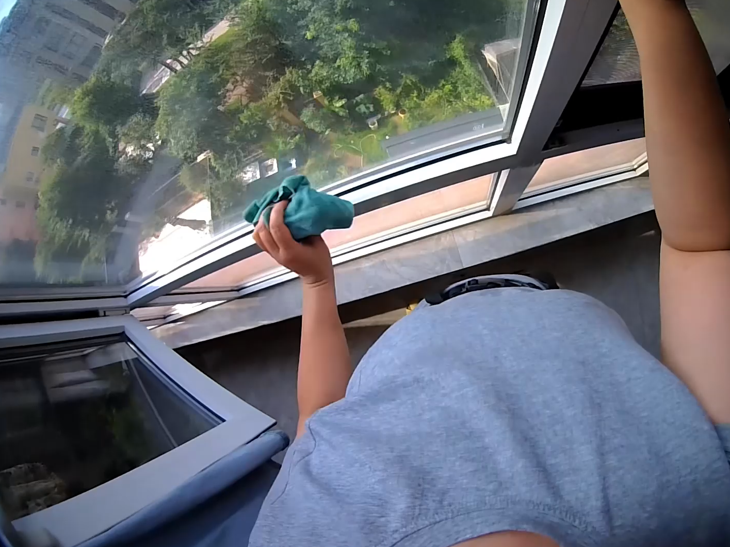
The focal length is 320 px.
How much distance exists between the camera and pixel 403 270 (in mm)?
1053

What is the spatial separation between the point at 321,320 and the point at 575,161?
1.01 m

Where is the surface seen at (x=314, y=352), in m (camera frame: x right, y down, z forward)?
(-0.077, 0.118, 0.460)

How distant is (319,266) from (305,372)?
0.16 meters

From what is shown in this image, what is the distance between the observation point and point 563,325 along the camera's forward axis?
0.21 meters

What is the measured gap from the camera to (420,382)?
222 millimetres

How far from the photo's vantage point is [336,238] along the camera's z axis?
1.06 meters

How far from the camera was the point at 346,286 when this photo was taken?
3.629ft

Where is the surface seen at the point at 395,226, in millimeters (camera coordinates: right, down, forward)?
(96, -152, 1005)

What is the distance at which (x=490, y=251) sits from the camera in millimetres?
965

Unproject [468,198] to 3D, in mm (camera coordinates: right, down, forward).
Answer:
(331, -244, 966)

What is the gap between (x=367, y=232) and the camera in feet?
3.39

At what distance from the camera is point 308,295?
484 millimetres

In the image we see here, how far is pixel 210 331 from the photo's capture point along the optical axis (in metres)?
1.30

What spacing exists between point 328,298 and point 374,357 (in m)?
0.21
